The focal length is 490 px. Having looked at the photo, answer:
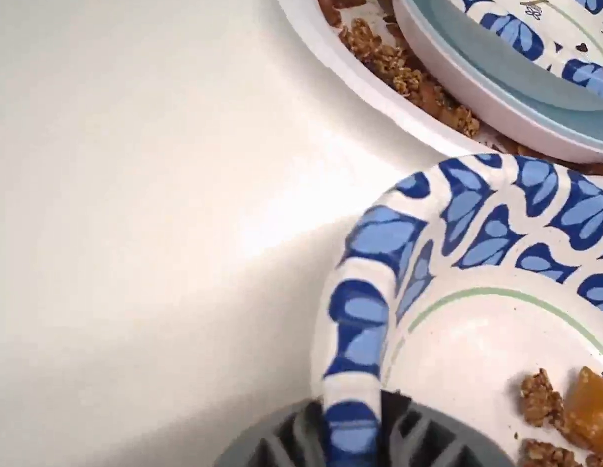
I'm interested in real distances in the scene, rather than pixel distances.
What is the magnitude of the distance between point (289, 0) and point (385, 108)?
80 mm

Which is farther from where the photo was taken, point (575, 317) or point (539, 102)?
point (539, 102)

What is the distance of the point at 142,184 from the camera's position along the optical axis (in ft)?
0.580

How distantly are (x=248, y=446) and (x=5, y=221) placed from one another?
11.6 centimetres

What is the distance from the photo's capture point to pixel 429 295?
6.43 inches

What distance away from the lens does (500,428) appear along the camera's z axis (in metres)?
0.146

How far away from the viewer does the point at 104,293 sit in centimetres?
15.1

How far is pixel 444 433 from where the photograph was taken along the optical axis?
9.1 cm

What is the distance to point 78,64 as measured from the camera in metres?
0.204

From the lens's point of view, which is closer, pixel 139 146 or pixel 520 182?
pixel 520 182

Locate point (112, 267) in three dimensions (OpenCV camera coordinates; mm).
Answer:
(-60, 10, 157)

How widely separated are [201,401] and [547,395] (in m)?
0.113

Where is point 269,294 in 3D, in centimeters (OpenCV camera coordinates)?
(-1.1, 2.0, 16.2)

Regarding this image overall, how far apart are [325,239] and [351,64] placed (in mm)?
79

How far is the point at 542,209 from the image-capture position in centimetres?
15.9

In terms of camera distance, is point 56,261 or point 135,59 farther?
point 135,59

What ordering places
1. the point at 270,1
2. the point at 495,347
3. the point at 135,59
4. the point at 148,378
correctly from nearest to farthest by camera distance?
the point at 148,378
the point at 495,347
the point at 135,59
the point at 270,1

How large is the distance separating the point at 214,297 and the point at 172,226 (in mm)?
30

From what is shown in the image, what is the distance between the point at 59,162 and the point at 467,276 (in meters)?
0.151

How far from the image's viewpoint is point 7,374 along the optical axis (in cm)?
13.1

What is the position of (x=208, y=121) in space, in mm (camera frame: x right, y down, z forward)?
(-38, -45, 200)

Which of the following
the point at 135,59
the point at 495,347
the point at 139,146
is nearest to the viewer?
the point at 495,347

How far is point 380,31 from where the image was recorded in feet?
0.859
